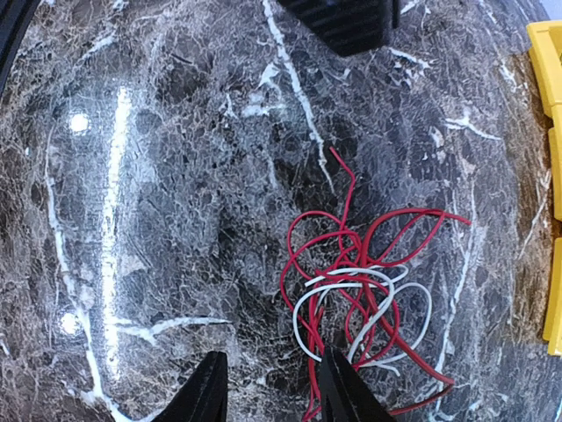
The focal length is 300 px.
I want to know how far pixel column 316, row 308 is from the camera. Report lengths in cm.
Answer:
16.6 centimetres
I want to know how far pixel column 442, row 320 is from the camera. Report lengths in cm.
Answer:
17.9 centimetres
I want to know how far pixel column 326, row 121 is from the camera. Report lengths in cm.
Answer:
18.4 centimetres
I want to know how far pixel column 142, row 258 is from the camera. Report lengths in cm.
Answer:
15.5 centimetres
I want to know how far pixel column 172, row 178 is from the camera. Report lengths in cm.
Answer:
16.4 centimetres
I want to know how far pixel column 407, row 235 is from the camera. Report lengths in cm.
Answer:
18.3 centimetres
